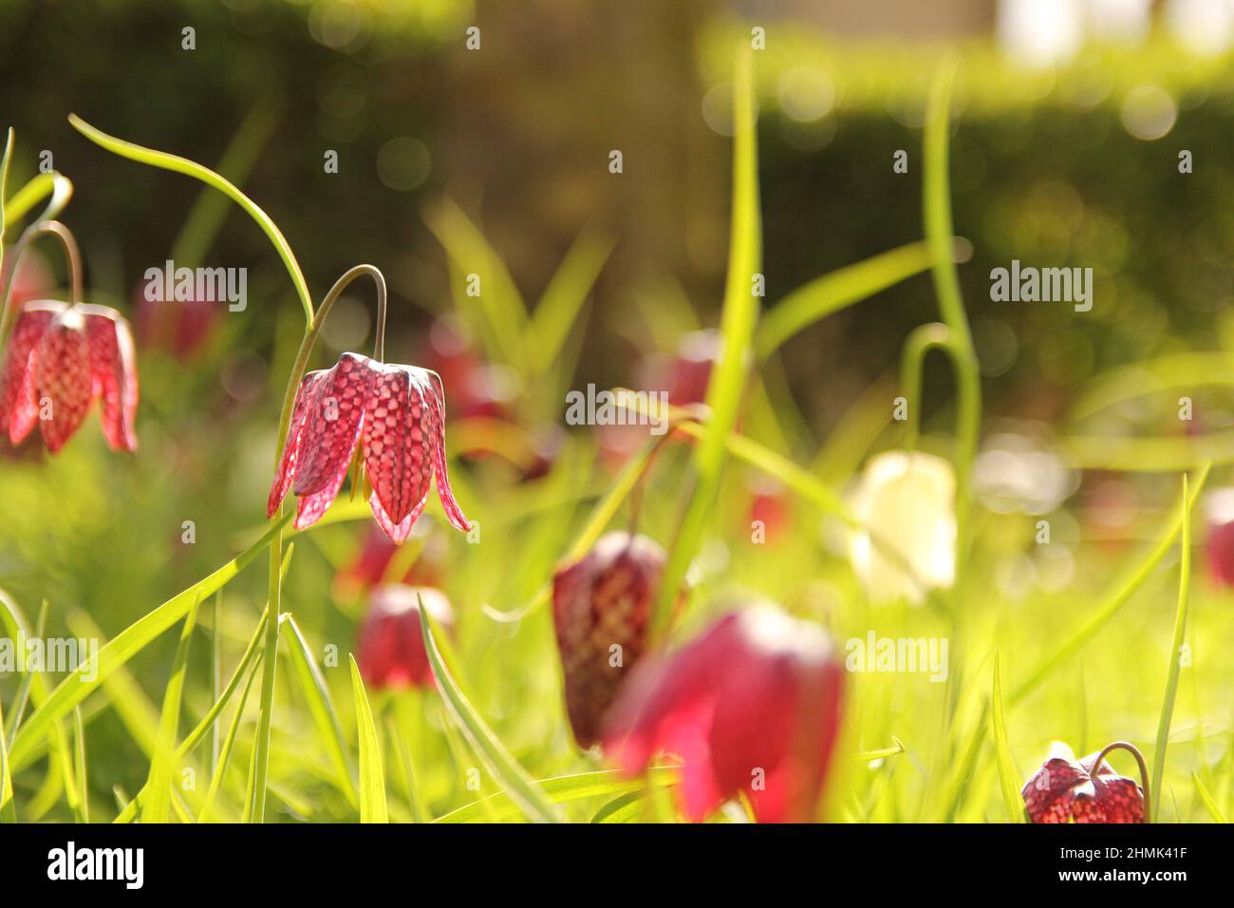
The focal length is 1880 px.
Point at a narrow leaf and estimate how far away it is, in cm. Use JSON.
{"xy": [368, 755], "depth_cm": 37.1}
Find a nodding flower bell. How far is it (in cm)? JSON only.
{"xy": [368, 426], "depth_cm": 38.0}
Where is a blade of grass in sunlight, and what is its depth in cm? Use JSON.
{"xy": [731, 354], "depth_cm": 36.3}
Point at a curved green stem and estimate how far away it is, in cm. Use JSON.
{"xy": [278, 537], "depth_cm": 36.0}
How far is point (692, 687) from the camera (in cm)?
30.6
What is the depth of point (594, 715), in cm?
40.6
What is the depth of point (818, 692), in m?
0.30
